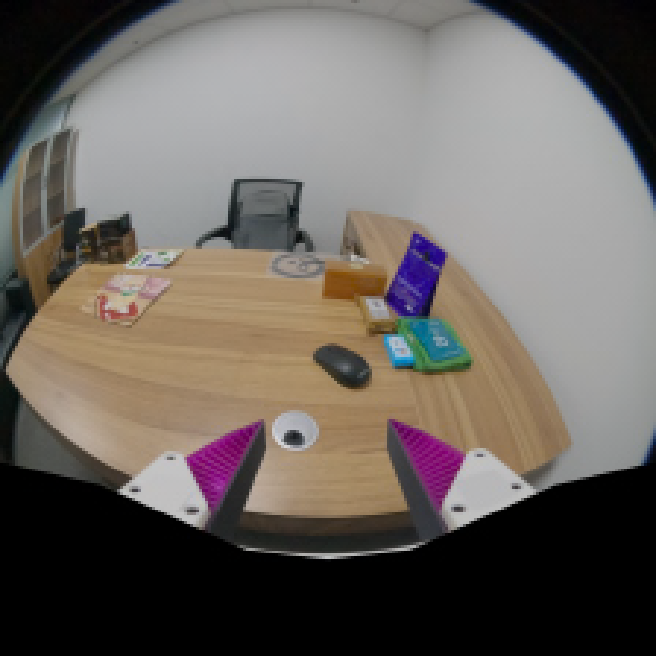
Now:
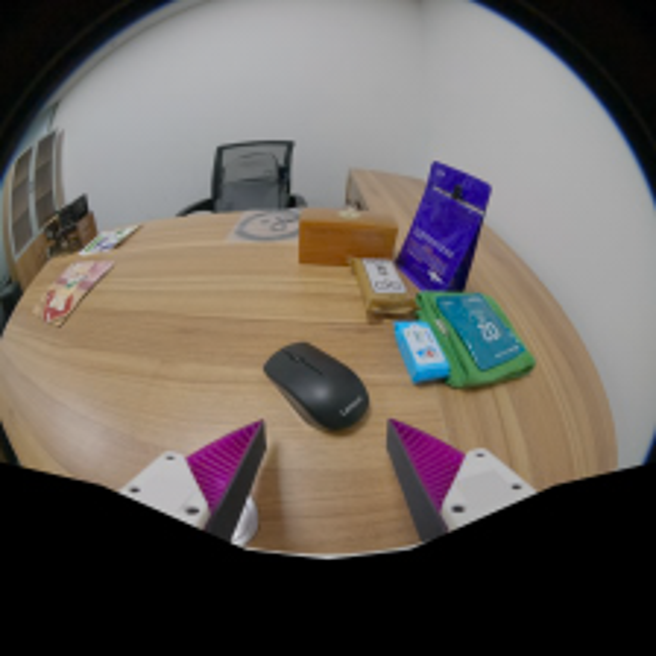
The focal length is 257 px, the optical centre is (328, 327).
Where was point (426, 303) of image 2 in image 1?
[402, 324]
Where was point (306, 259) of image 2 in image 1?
[327, 294]
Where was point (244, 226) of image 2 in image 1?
[276, 264]
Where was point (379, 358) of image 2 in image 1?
[374, 354]
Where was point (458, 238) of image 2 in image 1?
[424, 284]
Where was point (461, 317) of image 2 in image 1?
[423, 333]
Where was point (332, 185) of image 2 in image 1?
[331, 221]
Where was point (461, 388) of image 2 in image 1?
[421, 371]
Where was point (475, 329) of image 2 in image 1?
[432, 339]
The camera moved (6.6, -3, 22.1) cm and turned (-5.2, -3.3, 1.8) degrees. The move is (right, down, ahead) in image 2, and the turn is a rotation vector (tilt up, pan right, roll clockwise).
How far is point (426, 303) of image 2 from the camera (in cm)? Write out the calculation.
Same point in image 1: (402, 324)
Lens distortion: small
Corrected for the turn = (402, 324) rotated by (5.2, 3.3, -1.8) degrees = (418, 298)
Parallax in x = 418 - 426 = -8 px, too small to triangulate
Depth by eye: about 32.8 cm
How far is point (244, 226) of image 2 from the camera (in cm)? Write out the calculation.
Same point in image 1: (276, 264)
Lens distortion: too large to triangulate
Depth by eye: about 50.5 cm
